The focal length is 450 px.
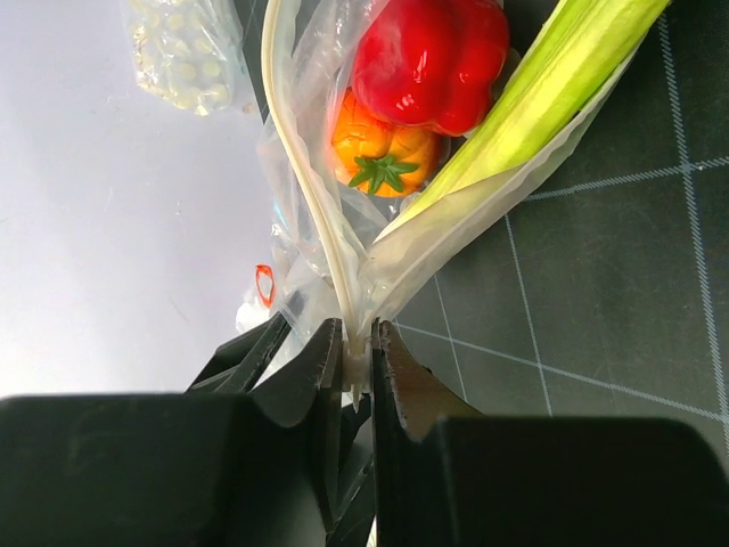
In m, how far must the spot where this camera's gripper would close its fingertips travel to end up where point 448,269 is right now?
0.21

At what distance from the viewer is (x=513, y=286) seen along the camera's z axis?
0.29m

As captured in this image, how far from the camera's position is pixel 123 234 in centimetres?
71.2

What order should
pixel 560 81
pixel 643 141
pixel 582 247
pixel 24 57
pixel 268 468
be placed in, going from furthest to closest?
pixel 24 57, pixel 582 247, pixel 643 141, pixel 560 81, pixel 268 468

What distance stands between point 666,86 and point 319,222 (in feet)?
0.47

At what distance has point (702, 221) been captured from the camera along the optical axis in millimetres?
171

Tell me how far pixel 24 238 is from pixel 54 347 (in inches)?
6.69

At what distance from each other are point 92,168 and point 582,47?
2.435 ft

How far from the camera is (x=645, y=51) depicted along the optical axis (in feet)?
0.56

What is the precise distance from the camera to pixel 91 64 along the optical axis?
686mm

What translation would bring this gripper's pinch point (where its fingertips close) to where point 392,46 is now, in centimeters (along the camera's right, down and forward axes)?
(1.4, -11.1, 3.3)

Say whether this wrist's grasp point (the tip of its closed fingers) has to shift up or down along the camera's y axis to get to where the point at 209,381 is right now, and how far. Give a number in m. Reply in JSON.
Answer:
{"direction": "down", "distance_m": 0.032}

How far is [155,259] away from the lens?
2.399 feet

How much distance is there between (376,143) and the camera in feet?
0.81

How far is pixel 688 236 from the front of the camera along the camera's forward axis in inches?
7.01

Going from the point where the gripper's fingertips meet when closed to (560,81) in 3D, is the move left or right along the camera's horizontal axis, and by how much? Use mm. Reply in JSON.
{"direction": "right", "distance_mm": 74}

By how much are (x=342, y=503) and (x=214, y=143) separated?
709mm

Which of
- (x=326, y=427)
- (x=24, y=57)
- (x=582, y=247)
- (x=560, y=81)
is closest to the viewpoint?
(x=326, y=427)

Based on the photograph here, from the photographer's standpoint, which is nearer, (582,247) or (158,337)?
(582,247)

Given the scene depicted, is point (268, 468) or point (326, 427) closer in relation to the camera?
point (268, 468)

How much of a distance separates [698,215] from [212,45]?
0.73 meters

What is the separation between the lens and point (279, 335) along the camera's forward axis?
0.564 feet

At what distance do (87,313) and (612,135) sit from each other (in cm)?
75.5

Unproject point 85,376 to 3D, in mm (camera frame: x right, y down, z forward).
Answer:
(-445, 165, 701)

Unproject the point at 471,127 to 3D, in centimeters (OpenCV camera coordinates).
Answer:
(4.7, -6.6, 20.0)

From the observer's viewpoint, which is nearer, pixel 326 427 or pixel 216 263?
pixel 326 427

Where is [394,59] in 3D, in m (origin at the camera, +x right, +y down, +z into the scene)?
(0.012, -0.088, 0.184)
